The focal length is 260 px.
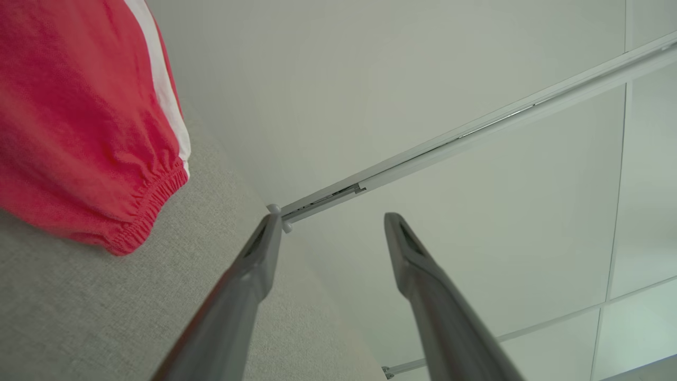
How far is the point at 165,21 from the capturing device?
1.764ft

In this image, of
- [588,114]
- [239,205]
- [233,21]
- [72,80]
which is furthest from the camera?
[588,114]

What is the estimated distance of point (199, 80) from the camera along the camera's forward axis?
601mm

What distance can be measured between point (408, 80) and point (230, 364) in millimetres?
695

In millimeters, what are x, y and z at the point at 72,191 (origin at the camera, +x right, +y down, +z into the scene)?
(-131, -6, 122)

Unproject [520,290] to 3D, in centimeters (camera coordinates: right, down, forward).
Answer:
(73.9, 35.7, 102.7)

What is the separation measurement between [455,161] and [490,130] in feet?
0.40

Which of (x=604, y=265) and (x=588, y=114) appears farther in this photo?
(x=604, y=265)

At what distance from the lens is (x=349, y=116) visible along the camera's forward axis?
66.5 centimetres

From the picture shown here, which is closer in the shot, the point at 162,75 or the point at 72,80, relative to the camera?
the point at 72,80

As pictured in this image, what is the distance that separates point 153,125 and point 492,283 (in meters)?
1.16

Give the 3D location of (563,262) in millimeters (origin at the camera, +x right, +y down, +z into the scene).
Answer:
(868, 231, 969)

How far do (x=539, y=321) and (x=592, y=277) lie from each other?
11.61 inches

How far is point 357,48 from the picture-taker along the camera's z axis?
0.59 m

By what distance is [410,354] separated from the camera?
119.4 centimetres

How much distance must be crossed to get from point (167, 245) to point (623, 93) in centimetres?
109.8

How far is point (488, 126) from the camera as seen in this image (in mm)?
701

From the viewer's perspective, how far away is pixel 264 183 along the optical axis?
2.433 ft

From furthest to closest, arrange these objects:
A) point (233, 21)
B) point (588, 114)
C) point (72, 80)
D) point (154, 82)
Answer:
point (588, 114) > point (233, 21) > point (154, 82) > point (72, 80)

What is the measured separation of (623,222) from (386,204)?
0.90 m

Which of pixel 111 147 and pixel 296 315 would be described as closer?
pixel 111 147

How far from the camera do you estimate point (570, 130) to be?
2.344 ft

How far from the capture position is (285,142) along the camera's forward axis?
2.251 ft
